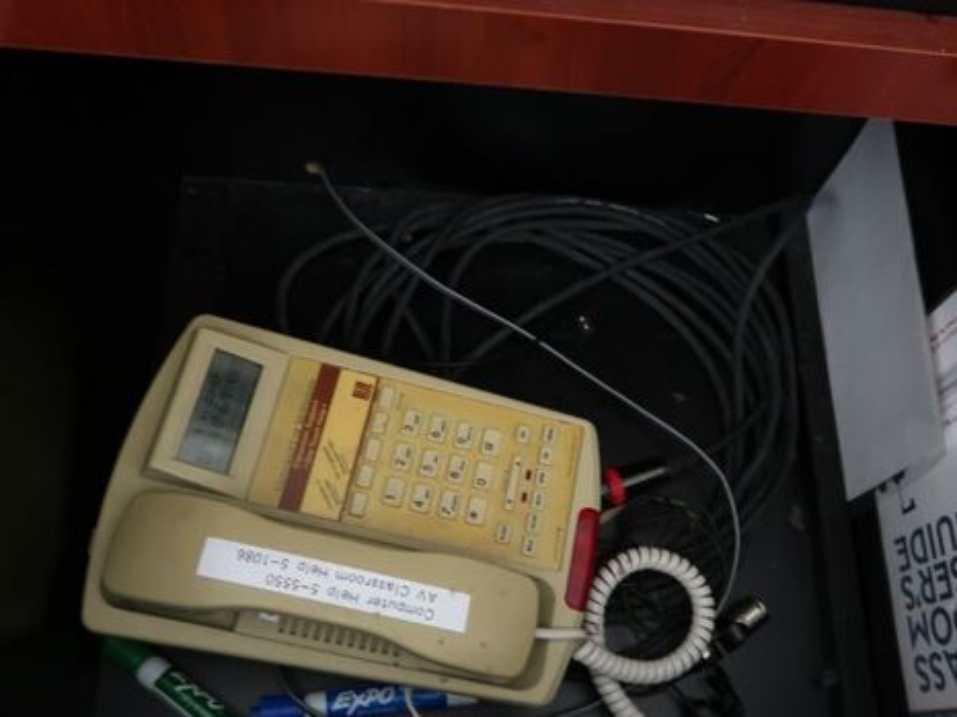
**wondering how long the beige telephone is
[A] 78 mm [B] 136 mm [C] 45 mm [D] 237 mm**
D

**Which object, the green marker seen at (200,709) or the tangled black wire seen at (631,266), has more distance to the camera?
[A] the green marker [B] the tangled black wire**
B

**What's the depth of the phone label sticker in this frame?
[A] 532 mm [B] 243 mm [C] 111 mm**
A

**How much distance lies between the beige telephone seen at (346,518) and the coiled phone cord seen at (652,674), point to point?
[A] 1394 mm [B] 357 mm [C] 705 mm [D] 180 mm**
D

